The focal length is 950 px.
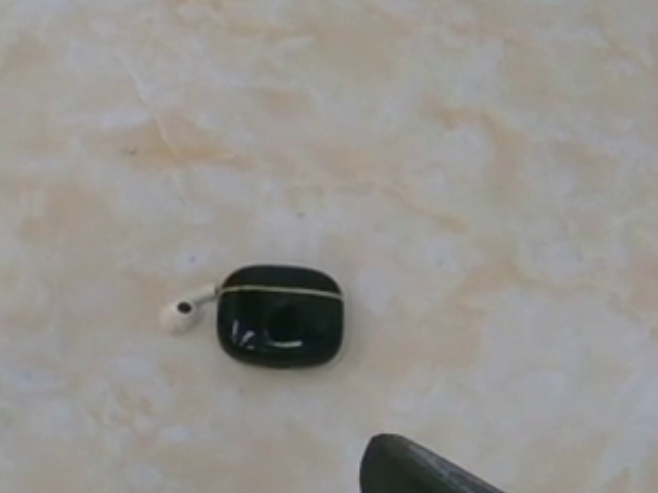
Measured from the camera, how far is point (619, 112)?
1.647ft

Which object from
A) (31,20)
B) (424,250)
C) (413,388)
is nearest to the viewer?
(413,388)

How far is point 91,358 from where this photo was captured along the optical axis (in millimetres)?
405

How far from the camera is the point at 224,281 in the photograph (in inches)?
16.98

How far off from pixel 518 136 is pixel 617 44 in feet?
0.251

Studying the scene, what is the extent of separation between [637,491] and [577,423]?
0.034m

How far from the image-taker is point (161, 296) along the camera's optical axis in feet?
1.389

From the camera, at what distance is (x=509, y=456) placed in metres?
0.415

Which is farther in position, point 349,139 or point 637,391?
point 349,139

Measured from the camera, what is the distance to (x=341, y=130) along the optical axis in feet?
1.562

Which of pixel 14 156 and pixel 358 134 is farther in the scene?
pixel 358 134

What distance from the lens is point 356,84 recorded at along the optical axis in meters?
0.490

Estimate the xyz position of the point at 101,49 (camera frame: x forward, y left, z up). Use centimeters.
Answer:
(47.9, 11.5, 10.1)

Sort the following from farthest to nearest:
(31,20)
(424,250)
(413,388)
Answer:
(31,20), (424,250), (413,388)

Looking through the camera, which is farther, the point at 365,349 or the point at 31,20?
the point at 31,20

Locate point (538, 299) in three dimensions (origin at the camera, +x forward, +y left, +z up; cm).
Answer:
(45.0, -8.9, -2.4)

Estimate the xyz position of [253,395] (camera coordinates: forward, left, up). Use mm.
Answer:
(409, 33, -64)

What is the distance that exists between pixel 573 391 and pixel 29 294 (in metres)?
0.239

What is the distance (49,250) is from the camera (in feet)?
1.395

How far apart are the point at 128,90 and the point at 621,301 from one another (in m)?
0.247

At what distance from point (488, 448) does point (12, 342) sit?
0.208 meters

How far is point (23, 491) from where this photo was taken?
1.226 ft

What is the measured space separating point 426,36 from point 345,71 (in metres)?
0.046
